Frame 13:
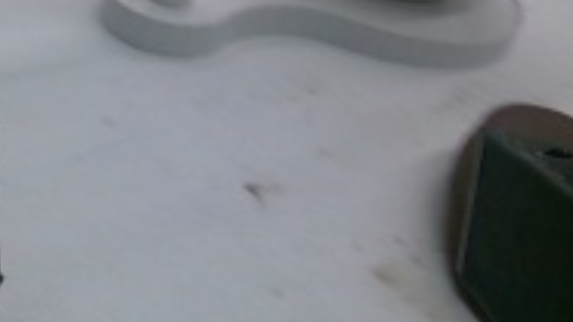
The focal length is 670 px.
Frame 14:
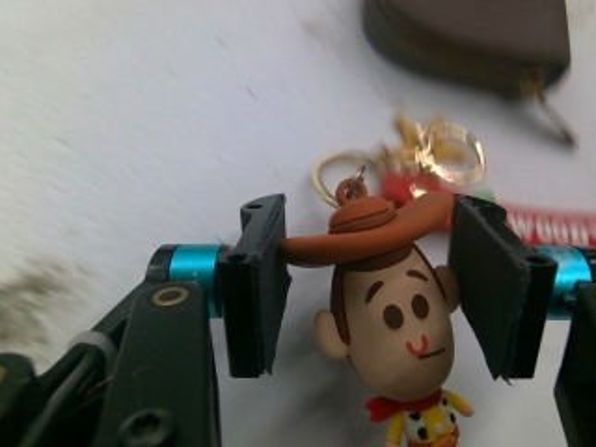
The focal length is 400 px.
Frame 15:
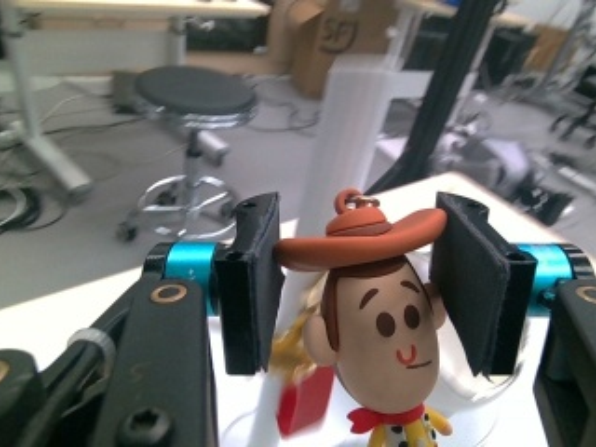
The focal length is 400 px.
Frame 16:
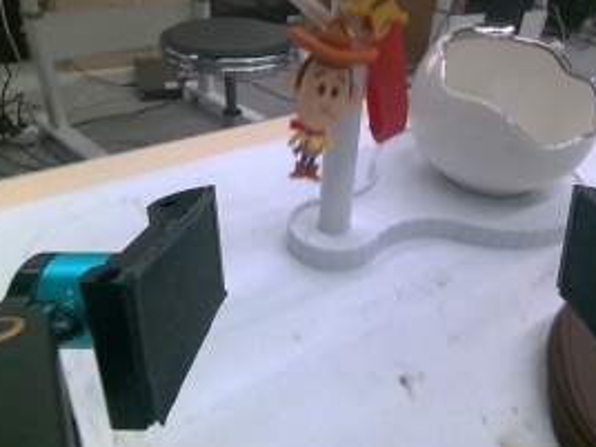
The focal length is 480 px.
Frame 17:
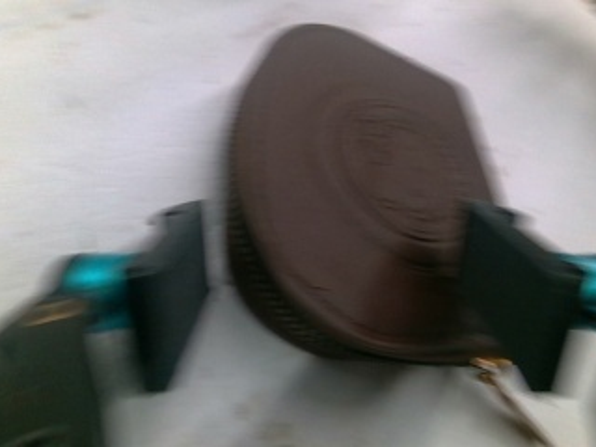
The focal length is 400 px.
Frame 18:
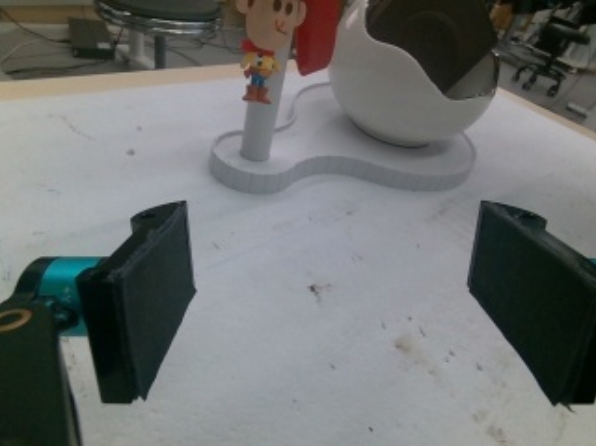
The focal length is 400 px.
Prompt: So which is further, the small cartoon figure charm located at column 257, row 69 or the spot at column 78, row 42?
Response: spot at column 78, row 42

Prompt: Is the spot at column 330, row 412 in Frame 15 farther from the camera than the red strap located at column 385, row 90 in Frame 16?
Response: Yes.

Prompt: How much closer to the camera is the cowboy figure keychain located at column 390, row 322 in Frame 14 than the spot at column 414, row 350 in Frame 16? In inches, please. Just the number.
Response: 6.3

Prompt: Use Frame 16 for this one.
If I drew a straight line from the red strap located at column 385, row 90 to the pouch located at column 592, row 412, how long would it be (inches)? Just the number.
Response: 6.9

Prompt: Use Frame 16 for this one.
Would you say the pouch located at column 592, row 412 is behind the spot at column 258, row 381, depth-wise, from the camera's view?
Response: No.

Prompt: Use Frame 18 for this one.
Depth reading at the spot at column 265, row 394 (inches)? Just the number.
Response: 6.2

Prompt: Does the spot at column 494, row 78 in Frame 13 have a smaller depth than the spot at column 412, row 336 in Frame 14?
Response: No.

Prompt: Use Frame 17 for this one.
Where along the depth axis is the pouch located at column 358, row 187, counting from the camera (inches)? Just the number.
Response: 3.8

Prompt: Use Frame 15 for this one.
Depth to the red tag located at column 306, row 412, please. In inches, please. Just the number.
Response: 6.9

